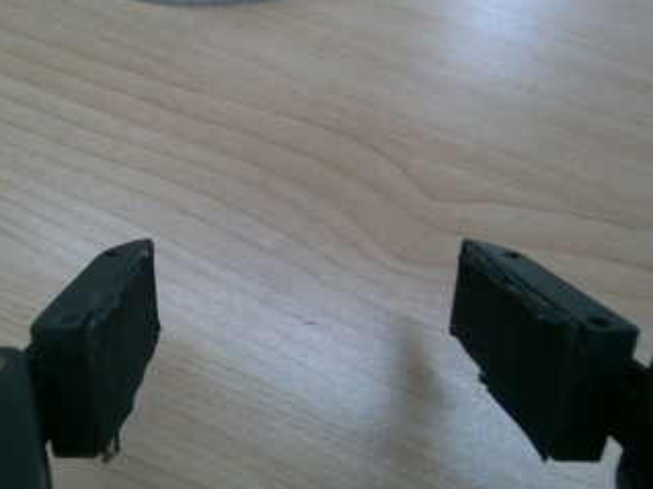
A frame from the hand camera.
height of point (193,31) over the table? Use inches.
It's 0.0 inches up.
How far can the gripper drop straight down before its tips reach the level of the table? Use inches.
The tips are 0.7 inches up.
